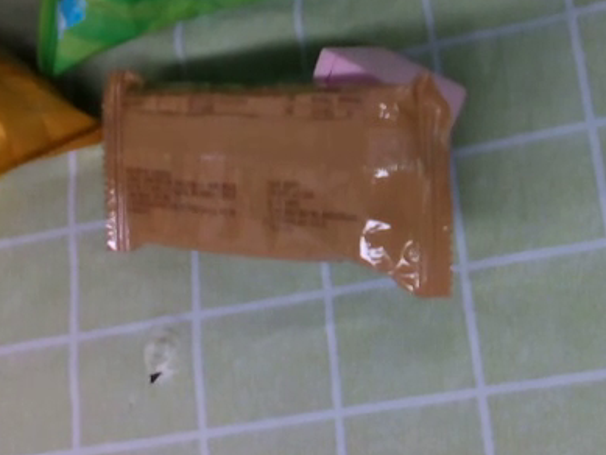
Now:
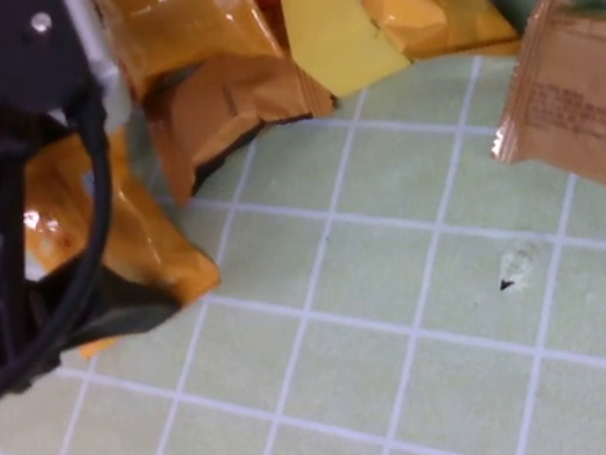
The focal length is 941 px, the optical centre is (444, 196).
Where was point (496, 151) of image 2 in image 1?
[112, 244]
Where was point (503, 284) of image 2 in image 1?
[152, 377]
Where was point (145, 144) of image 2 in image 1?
out of view
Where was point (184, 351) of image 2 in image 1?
out of view
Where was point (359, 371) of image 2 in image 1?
out of view
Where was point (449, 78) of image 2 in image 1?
[48, 180]
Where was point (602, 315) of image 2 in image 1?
[253, 378]
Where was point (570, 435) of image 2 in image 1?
out of view
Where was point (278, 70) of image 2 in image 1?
out of view
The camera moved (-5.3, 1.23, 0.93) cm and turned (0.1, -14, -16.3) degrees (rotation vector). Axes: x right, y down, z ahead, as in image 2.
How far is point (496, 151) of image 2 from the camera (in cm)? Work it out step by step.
In image 1: (112, 244)
Lens distortion: small
Without the rotation = (112, 244) rotated by (-0.1, 14, 16.3) degrees = (351, 184)
Parallax in x = 351 - 496 = -145 px
Pixels from centre = 351 - 444 = -93 px
Depth = (focal length · move right - pixels from centre · move ahead) / parallax = (941 · (-5.3) - (-93) · 0.93) / (-145) = (-4987.3 - (-86.49)) / (-145) = -4900.81 / (-145) = 33.8 cm
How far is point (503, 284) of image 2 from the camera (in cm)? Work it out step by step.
In image 1: (152, 377)
Lens distortion: small
Without the rotation = (152, 377) rotated by (-0.1, 14, 16.3) degrees = (351, 316)
Parallax in x = 351 - 503 = -152 px
Pixels from centre = 351 - 444 = -93 px
Depth = (focal length · move right - pixels from centre · move ahead) / parallax = (941 · (-5.3) - (-93) · 0.93) / (-152) = (-4987.3 - (-86.49)) / (-152) = -4900.81 / (-152) = 32.2 cm
